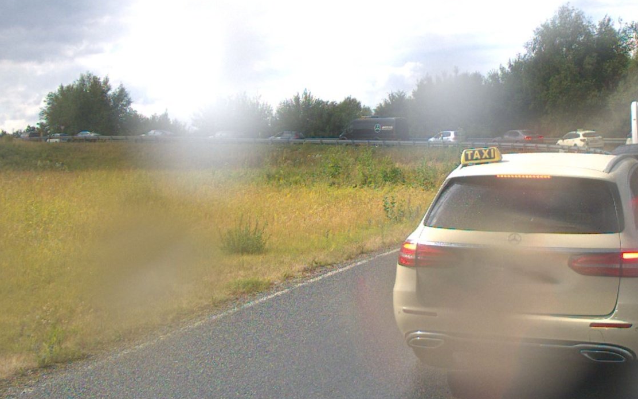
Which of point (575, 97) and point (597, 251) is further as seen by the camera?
point (575, 97)

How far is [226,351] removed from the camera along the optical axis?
732 cm

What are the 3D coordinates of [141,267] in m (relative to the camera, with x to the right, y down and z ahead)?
(-2.40, 0.88, 12.85)

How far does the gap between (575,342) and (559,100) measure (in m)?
71.1

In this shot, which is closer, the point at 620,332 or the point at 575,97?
the point at 620,332

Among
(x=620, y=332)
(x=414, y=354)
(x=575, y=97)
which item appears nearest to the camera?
(x=620, y=332)

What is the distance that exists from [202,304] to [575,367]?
4.85 meters

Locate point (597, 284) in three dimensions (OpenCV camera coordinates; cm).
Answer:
(163, 48, 535)

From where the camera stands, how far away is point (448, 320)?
5.67m

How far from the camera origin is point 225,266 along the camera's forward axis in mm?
12877

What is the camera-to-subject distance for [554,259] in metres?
5.49

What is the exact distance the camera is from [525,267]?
555cm

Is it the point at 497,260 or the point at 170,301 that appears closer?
the point at 497,260

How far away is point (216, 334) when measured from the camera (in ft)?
26.3

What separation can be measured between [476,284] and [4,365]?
3.66 metres

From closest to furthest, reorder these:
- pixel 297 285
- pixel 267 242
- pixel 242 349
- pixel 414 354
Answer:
pixel 414 354, pixel 242 349, pixel 297 285, pixel 267 242

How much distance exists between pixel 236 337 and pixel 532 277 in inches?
122

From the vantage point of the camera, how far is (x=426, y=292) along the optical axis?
5831 mm

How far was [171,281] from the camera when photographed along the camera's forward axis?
11542 millimetres

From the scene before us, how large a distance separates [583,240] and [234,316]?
410 cm

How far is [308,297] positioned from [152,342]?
7.71 ft

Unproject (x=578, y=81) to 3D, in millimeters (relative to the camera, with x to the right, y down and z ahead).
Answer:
(21759, -9400, 76178)

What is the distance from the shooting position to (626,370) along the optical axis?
520 centimetres
